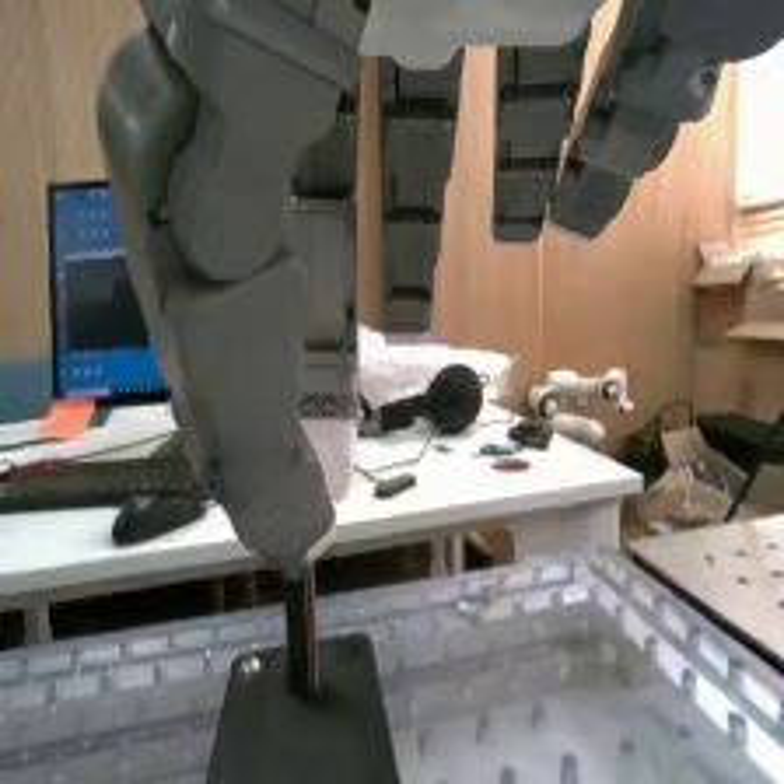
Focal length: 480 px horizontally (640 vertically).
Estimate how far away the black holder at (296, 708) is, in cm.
20.9
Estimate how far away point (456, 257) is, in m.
2.511
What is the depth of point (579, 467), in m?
0.709
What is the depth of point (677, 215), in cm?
282.0
